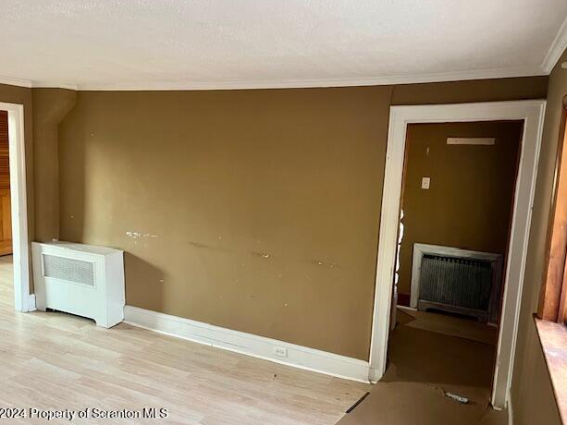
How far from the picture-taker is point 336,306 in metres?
3.09

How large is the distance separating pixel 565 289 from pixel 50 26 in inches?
101

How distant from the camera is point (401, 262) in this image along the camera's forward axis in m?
4.45

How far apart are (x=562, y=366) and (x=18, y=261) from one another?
435 cm

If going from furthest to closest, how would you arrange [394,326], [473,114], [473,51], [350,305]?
1. [394,326]
2. [350,305]
3. [473,114]
4. [473,51]

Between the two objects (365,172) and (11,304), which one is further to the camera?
(11,304)

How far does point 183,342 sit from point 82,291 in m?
1.10

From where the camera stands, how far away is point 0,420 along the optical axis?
243cm

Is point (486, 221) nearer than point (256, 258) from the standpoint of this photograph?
No

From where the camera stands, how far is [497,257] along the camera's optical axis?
396 centimetres

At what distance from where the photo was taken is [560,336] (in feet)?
5.28

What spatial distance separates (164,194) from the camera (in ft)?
11.9

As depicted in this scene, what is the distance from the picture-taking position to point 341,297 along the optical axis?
3063 mm

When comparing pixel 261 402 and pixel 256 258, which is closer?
pixel 261 402

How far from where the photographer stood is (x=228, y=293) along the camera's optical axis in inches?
136

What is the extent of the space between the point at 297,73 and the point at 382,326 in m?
1.87

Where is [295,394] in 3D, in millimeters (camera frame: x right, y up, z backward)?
(83, -1267, -2863)

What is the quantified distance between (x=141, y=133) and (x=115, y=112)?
1.15ft

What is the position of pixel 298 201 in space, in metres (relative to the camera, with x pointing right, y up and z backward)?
(0.11, 0.08, -3.11)

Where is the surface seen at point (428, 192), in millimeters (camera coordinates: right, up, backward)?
(1508, 206, -4267)

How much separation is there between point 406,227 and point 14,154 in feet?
12.9

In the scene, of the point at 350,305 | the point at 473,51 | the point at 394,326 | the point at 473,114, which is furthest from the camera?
the point at 394,326

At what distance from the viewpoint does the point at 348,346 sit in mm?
3074
